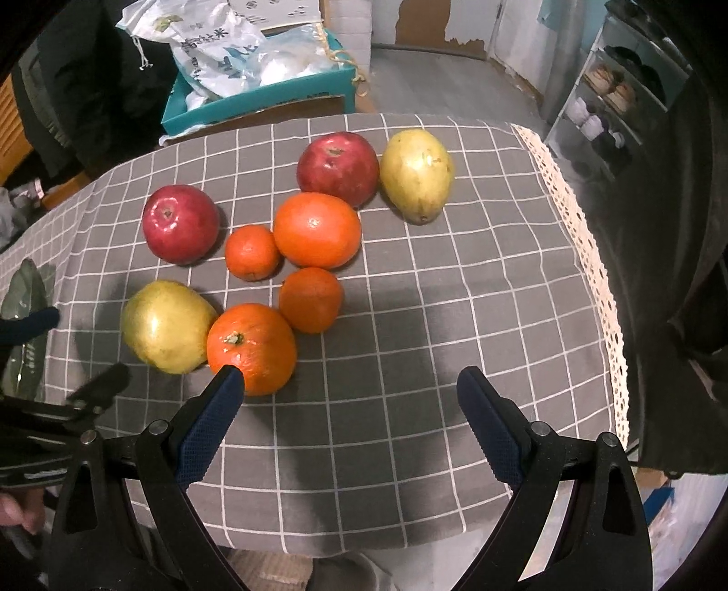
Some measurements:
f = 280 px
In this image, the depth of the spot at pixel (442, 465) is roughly 0.164 m.
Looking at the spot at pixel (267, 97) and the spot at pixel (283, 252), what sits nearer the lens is the spot at pixel (283, 252).
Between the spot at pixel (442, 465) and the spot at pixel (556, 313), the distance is 0.159 m.
